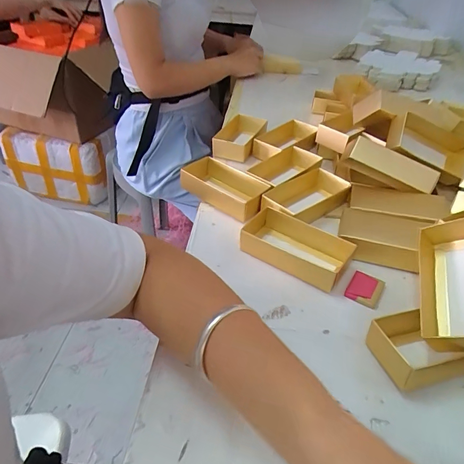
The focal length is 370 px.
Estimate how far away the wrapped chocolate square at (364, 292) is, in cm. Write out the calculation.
Opposite edges: (348, 282), (380, 296)
Physical size ~ 3.7 cm
Size in the image = sqrt((380 - 348)**2 + (296 - 282)**2) = 35 px
Depth = focal length * physical size / size in the image = 370 * 3.7 / 35 = 39.1 cm
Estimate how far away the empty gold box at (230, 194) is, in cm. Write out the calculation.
Opposite edges: (181, 169), (259, 208)
Physical size ~ 12.0 cm
Size in the image = sqrt((259 - 181)**2 + (208 - 169)**2) = 87 px
Depth = focal length * physical size / size in the image = 370 * 12.0 / 87 = 51.0 cm
